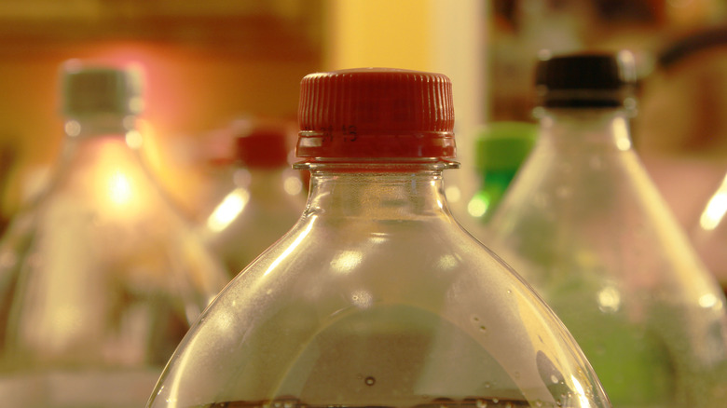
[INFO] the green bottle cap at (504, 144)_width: 26 millimeters
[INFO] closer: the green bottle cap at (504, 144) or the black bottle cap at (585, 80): the black bottle cap
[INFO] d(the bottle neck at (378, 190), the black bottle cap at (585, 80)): 95 millimeters
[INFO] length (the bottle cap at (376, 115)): 32 millimeters
